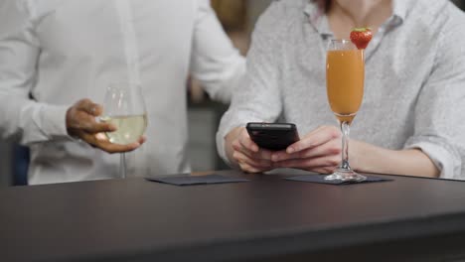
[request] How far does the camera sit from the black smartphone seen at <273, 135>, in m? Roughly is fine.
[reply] 1.69 m, roughly.
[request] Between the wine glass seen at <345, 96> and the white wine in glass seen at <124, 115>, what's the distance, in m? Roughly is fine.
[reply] Around 0.46 m.
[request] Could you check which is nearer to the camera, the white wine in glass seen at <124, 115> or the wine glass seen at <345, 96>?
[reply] The wine glass is closer to the camera.
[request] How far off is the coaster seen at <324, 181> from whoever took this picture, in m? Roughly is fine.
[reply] The coaster seen at <324, 181> sits about 1.57 m away.
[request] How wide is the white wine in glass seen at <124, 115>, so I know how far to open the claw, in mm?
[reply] Best guess: 80 mm.
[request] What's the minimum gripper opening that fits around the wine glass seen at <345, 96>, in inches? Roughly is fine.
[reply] My estimate is 2 in.
